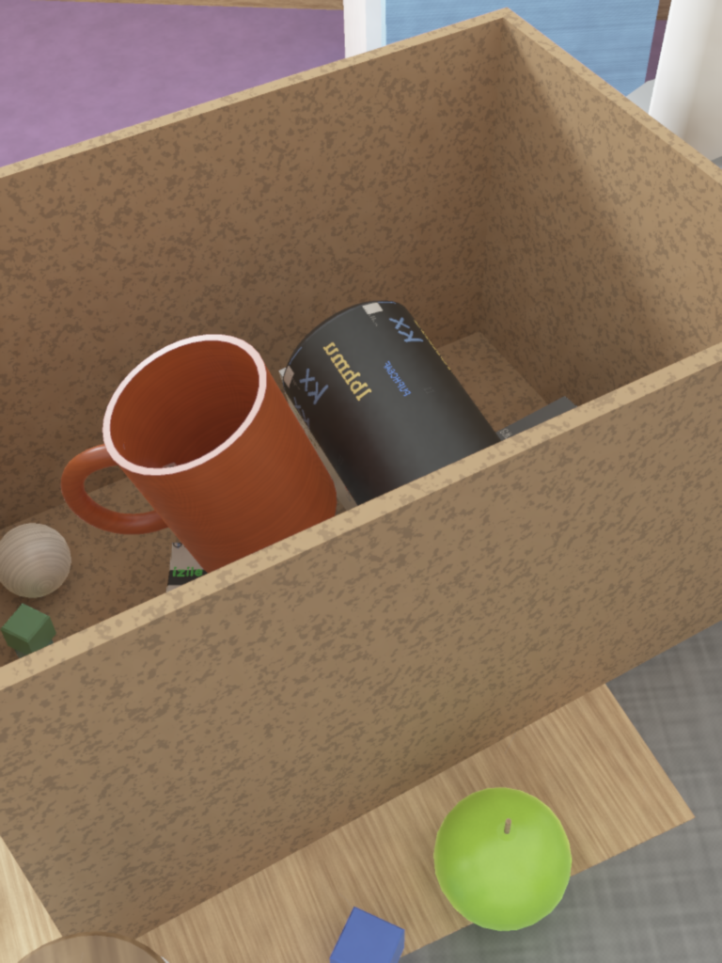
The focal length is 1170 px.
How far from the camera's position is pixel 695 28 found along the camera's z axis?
541 mm

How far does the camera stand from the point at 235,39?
269.9 centimetres

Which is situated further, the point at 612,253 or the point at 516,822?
the point at 612,253

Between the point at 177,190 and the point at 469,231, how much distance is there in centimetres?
20.0

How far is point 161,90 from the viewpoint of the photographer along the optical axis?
2566 mm

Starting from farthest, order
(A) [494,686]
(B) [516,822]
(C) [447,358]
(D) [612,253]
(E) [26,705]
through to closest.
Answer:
(C) [447,358] → (D) [612,253] → (A) [494,686] → (B) [516,822] → (E) [26,705]

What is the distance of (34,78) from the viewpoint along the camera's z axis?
260.9 centimetres

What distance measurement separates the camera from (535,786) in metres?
0.564

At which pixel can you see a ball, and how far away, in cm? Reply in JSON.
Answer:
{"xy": [33, 560], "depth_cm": 61.0}

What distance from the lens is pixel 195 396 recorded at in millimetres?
530

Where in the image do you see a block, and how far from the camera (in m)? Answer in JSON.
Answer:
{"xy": [28, 630], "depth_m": 0.599}

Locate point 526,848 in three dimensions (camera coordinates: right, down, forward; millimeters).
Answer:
(69, 153, 488)

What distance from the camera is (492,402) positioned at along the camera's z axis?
0.726 metres

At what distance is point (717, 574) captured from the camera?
0.576m

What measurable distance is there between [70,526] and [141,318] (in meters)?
0.133

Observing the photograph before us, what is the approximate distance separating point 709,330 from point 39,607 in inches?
14.77

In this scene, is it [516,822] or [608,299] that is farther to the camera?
[608,299]

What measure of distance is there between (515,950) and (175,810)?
0.171m

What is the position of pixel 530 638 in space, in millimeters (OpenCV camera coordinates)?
(75, 69, 517)
